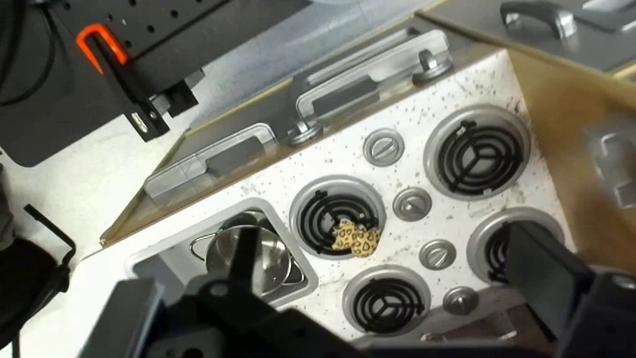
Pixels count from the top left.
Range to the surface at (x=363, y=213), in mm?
618 millimetres

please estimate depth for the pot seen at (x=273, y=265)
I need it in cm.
69.1 centimetres

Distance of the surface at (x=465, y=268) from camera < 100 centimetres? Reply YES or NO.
YES

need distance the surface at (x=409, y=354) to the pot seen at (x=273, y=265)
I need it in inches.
24.0 inches

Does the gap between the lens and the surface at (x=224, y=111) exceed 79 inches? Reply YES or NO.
NO

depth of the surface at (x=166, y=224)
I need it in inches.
25.4 inches

